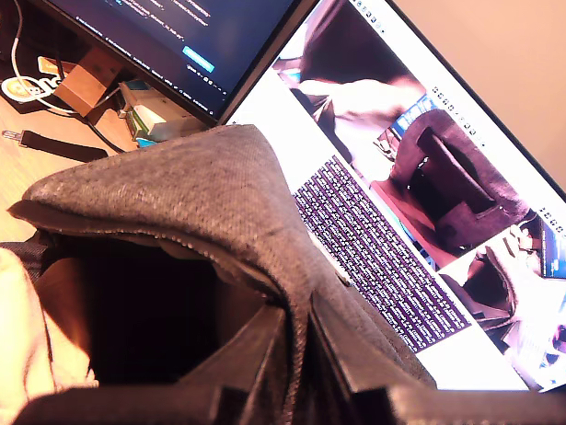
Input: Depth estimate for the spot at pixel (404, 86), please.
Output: Approximately 50.6 centimetres.
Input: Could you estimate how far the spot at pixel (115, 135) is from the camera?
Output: Approximately 70.9 centimetres.
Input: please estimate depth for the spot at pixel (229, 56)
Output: Approximately 60.1 centimetres.
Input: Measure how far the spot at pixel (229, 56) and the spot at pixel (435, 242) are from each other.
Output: Approximately 38.2 centimetres.
